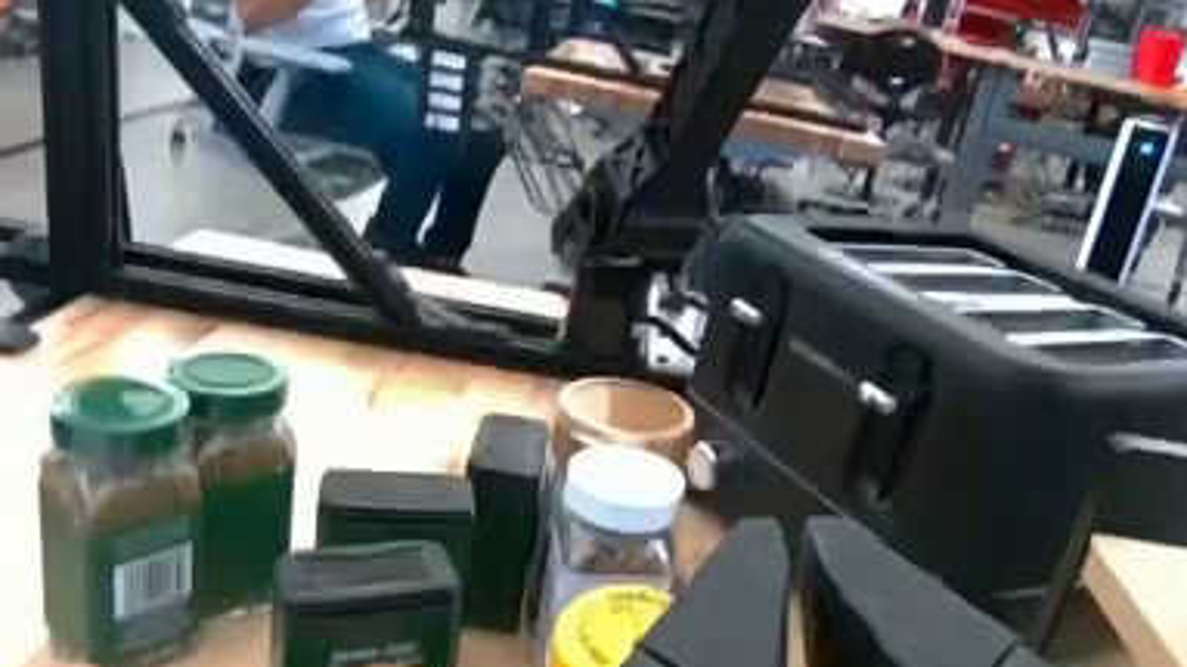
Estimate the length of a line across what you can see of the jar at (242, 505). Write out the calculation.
Real size ≈ 10.4 cm
Opposite edges: (228, 355), (252, 602)
Size in the image = √((252 − 228)² + (602 − 355)²) = 248 px
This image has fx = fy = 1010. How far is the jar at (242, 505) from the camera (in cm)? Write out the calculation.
Distance = focal length × real size / size in the image = 1010 × 10.4 / 248 = 42.4 cm
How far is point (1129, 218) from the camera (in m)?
3.42
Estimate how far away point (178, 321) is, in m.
0.69
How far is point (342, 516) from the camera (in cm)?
37.0
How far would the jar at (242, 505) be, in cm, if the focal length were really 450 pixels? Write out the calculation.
Distance = focal length × real size / size in the image = 450 × 10.4 / 248 = 18.9 cm
